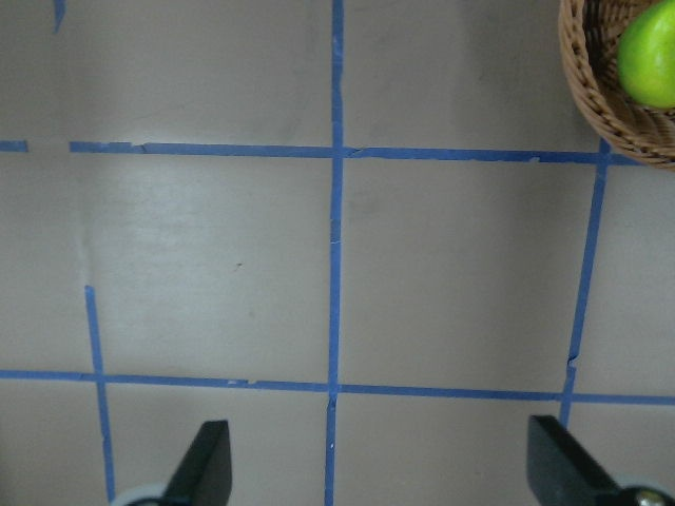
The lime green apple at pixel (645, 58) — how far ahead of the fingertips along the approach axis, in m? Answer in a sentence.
To be level with the lime green apple at pixel (645, 58), the gripper must still advance 0.21 meters.
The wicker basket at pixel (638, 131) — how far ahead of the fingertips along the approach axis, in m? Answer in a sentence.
To be level with the wicker basket at pixel (638, 131), the gripper must still advance 0.23 meters.
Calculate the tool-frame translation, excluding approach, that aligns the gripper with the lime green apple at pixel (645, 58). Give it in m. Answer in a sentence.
In the gripper's frame, pointing the fingers straight at the lime green apple at pixel (645, 58) calls for a shift of 0.21 meters right and 0.18 meters up.
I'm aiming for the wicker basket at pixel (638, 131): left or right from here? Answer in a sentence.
To bring the tool in line with the wicker basket at pixel (638, 131), nudge it right.
